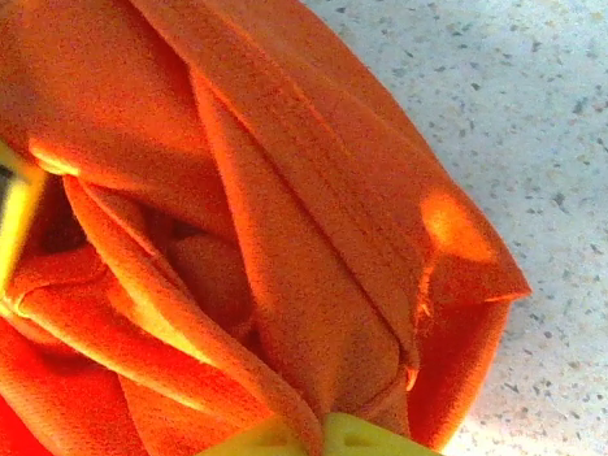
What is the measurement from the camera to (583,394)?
0.17m

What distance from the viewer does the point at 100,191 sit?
0.11 m

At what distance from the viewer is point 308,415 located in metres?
0.08

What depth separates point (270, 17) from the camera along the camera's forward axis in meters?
0.14

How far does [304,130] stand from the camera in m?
0.11

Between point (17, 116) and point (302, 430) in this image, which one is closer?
point (302, 430)

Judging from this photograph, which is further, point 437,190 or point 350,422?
point 437,190

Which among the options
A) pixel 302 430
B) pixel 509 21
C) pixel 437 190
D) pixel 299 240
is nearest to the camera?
pixel 302 430

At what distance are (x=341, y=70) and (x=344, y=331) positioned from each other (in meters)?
0.08

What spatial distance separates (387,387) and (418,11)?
139 millimetres

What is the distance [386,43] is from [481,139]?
49 mm

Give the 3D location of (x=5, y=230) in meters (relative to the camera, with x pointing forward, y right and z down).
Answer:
(0.106, -0.062, 0.001)

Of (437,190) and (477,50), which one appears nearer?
(437,190)

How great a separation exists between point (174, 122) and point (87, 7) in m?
0.04

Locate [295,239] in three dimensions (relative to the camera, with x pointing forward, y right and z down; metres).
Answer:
(0.103, -0.002, 0.002)

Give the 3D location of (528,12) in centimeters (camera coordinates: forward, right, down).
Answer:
(17.5, 7.7, -7.4)

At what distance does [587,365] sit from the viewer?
0.17 metres

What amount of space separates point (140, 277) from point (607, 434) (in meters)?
0.17

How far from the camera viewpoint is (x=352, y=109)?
0.419ft

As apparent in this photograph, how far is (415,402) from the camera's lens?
6.27 inches

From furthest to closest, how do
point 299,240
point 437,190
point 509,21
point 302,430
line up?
point 509,21
point 437,190
point 299,240
point 302,430

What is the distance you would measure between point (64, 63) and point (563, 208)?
0.16 metres

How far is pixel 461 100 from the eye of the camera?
0.18m
